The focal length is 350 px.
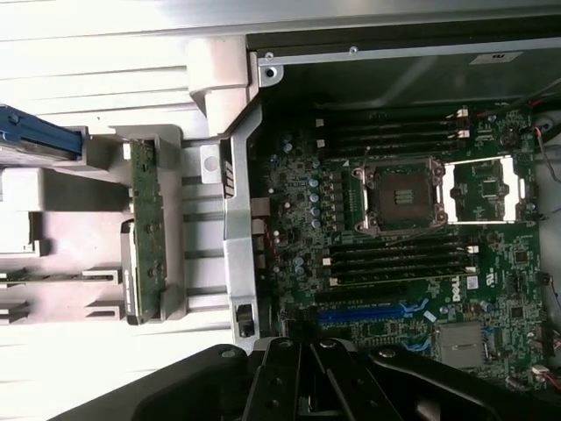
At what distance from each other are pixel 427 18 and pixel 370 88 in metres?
0.15

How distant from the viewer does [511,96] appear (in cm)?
34.2

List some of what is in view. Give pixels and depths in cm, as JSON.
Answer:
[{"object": "motherboard", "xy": [395, 262], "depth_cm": 35.2}, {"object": "gpu", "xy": [147, 232], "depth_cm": 30.7}]

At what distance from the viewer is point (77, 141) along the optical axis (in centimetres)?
31.9

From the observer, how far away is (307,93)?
0.969 feet

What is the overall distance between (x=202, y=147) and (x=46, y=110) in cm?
26.5

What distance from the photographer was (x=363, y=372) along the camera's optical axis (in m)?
0.09

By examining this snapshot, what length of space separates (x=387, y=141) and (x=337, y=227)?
10.2cm

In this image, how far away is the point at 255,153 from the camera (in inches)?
13.75

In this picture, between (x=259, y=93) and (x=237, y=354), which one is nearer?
(x=237, y=354)

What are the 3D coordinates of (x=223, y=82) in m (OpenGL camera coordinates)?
(-0.032, 0.077, -0.200)

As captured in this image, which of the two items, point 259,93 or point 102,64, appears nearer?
point 259,93

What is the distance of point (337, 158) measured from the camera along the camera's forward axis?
351 mm

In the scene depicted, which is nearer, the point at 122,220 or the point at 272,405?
the point at 272,405

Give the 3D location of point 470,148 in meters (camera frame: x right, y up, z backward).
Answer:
(0.197, 0.068, -0.354)

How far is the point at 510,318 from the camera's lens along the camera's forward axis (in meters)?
0.36

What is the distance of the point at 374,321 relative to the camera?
0.36m

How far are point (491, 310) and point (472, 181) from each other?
134mm
